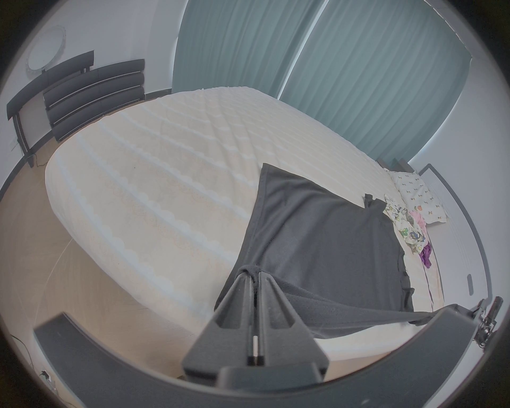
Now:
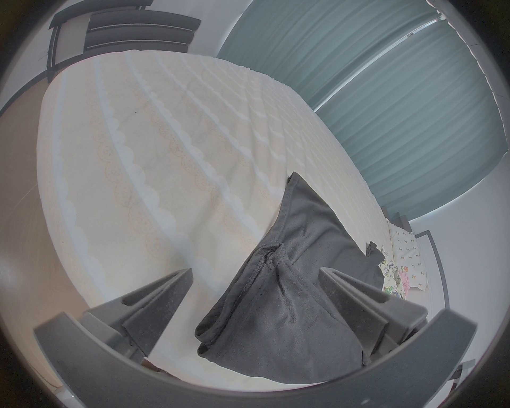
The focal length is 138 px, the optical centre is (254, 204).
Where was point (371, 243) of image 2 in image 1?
[367, 195]
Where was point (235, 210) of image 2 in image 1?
[225, 206]
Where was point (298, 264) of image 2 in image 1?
[285, 228]
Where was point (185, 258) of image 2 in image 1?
[202, 244]
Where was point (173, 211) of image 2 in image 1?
[185, 219]
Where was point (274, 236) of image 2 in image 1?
[257, 214]
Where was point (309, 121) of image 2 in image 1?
[272, 111]
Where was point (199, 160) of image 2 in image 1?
[191, 183]
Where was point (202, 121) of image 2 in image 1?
[182, 155]
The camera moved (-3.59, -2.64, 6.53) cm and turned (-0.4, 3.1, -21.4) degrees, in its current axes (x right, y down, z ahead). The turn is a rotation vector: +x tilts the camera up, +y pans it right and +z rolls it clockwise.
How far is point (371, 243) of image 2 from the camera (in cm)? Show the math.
Match in image 1: (367, 195)
Lens distortion: too large to triangulate
Depth ~ 40.1 cm
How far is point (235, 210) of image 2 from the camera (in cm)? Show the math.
Match in image 1: (225, 206)
Lens distortion: small
Corrected for the turn = (225, 206) rotated by (0.4, -3.1, 21.4) degrees = (219, 193)
Parallax in y = 193 - 210 = -17 px
Pixels from centre = 193 - 204 = -11 px
Depth = (focal length * move down - pixels from centre * move ahead) / parallax = (138 * (-2.64) - (-11) * 6.53) / (-17) = (-364.32 - (-71.83)) / (-17) = -292.49 / (-17) = 17.2 cm
